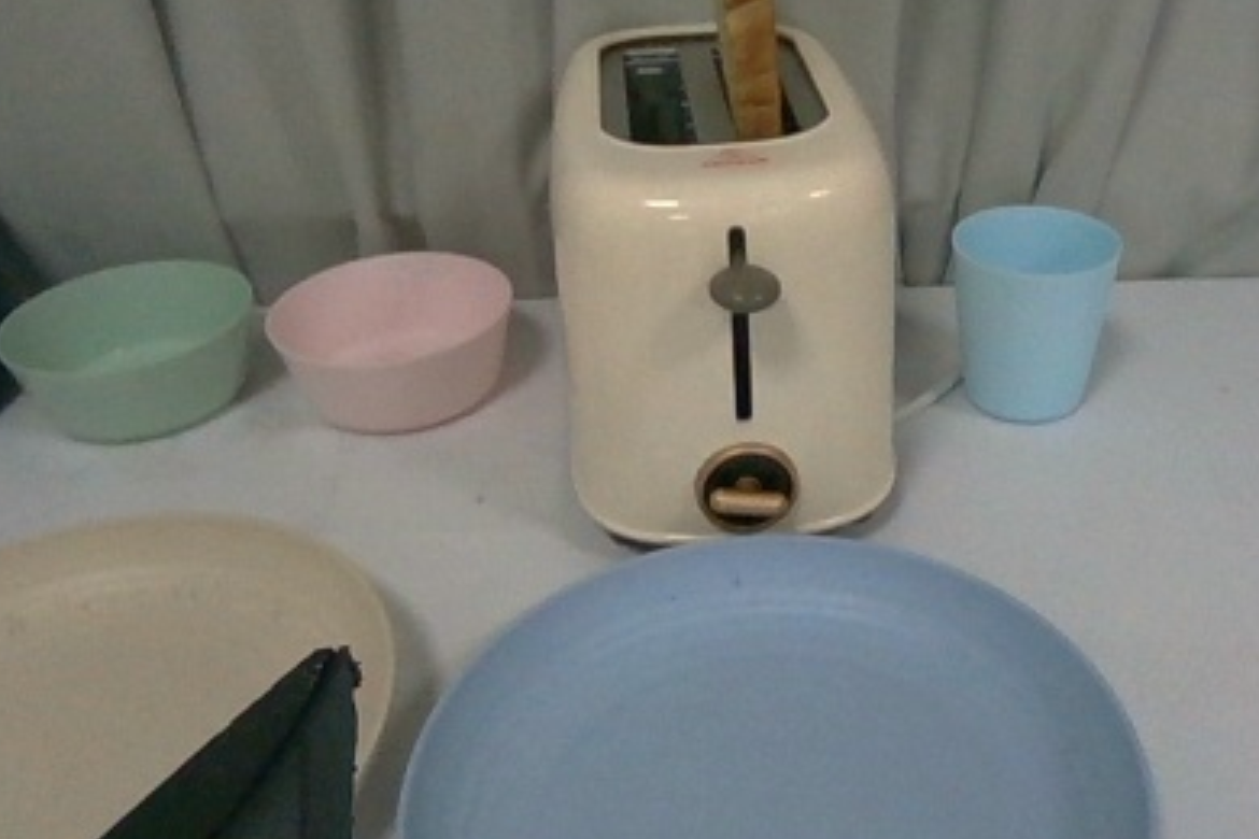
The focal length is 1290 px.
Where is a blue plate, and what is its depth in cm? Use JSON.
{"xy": [776, 821], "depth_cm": 40.3}
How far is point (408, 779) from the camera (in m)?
0.394
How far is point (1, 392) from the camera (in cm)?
64.0
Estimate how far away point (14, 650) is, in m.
0.477
